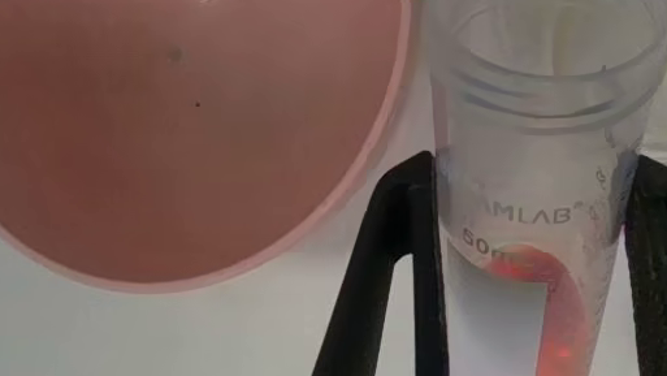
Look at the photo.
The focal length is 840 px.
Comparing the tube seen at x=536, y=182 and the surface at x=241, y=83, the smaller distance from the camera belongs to the tube seen at x=536, y=182.
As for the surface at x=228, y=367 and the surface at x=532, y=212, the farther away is the surface at x=228, y=367.
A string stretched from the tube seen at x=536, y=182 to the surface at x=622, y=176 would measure 1.3 centimeters.
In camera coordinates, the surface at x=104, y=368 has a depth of 33.6 centimeters.
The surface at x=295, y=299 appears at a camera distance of 30.9 centimeters.
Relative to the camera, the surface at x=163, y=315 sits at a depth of 32.8 centimeters.
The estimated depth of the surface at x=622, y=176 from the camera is 10.7 centimeters.
